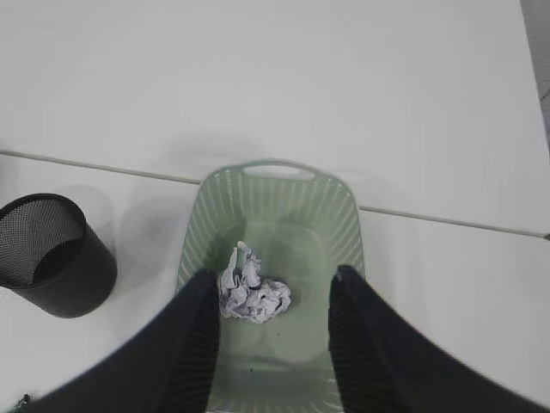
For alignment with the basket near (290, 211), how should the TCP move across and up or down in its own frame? Right: 2.5 centimeters, down: 13.4 centimeters.
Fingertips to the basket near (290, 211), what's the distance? 33.0 centimeters.
